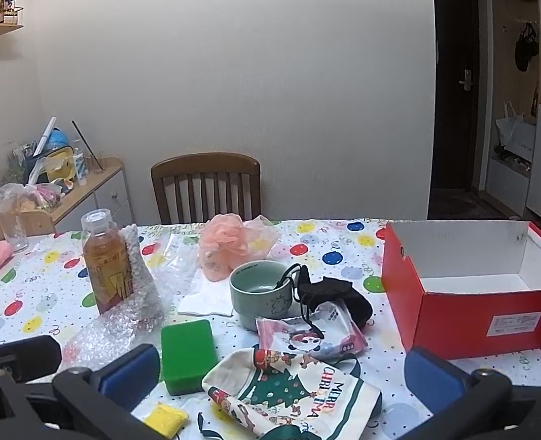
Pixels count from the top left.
measured depth of the green sponge at (187, 354): 42 centimetres
the pink cartoon pouch at (310, 336) distance from lens: 44 centimetres
the tea bottle at (107, 270) depth from viewpoint: 46 centimetres
less depth (the pink bath puff at (224, 239) vs the small yellow sponge at (166, 418)): The small yellow sponge
nearest to cam (the black pouch at (333, 295)|pixel (226, 40)): The black pouch at (333, 295)
pixel (425, 256) z-depth: 57 centimetres
